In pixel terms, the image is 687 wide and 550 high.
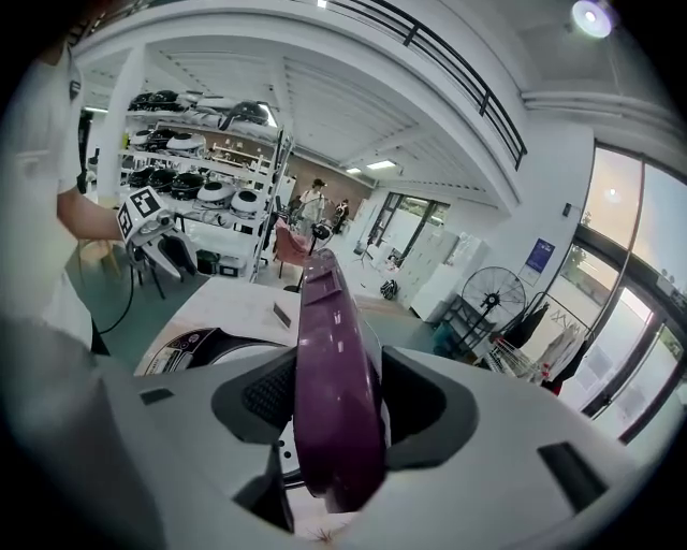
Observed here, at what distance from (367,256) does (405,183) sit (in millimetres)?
2747

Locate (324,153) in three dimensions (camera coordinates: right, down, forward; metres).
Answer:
(-0.692, -4.106, 4.951)

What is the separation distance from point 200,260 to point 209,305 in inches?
63.35

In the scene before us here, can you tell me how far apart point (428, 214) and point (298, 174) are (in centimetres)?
450.5

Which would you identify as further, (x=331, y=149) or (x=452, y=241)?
(x=331, y=149)

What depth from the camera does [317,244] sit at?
7.398 feet

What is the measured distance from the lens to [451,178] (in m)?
2.789

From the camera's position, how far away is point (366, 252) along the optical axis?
5591 mm

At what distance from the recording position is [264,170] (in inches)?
205.52

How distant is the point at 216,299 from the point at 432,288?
301.9cm

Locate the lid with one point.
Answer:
[334, 375]

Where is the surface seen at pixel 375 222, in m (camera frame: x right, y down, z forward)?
(1.057, -1.640, 5.433)

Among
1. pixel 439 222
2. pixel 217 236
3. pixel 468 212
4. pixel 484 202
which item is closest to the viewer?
pixel 217 236

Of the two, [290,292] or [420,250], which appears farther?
[420,250]

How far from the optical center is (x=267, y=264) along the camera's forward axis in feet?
9.138

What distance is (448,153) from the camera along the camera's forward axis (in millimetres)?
1960

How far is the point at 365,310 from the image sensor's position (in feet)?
8.096

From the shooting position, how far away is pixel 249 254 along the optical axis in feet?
5.036
